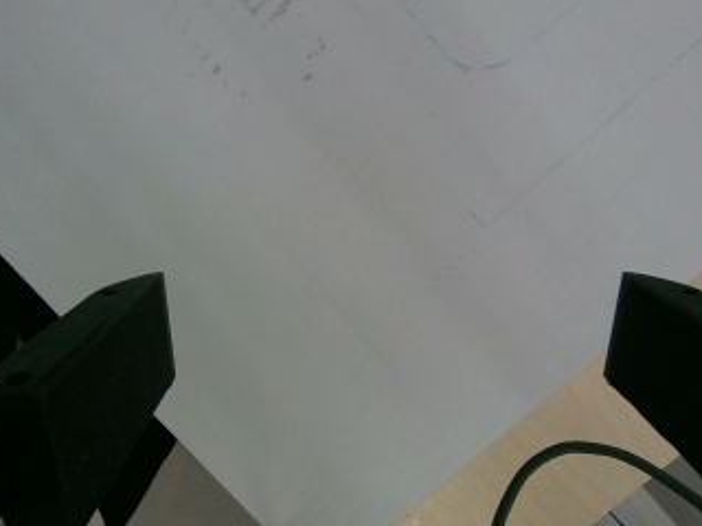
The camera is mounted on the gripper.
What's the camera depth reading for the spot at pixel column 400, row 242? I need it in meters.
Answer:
about 0.339 meters
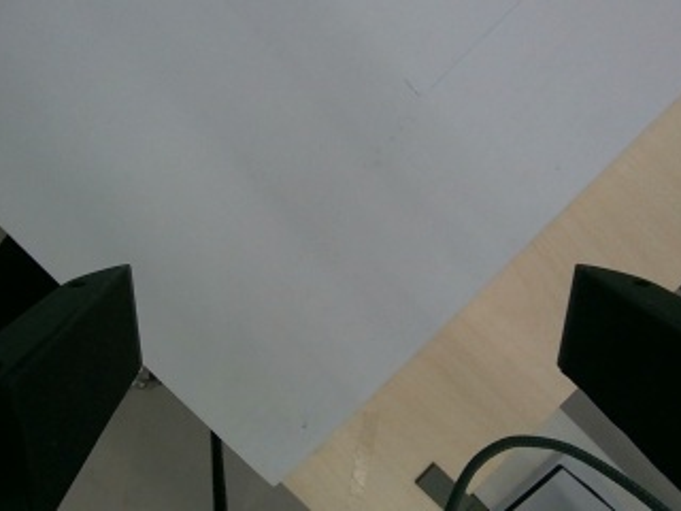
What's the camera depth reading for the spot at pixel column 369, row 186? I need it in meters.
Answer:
about 0.326 meters
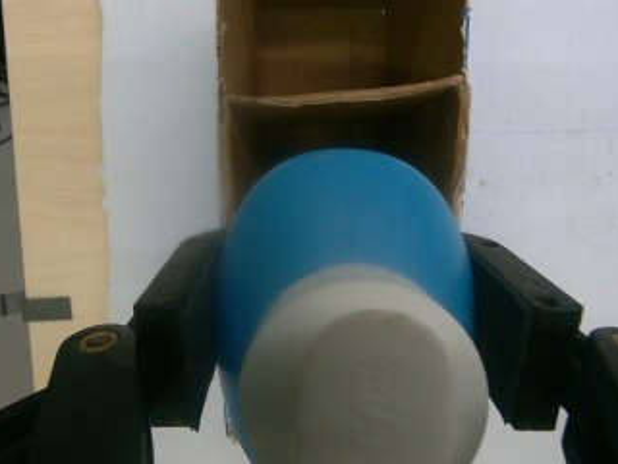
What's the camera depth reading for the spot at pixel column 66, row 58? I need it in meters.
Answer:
about 0.347 meters
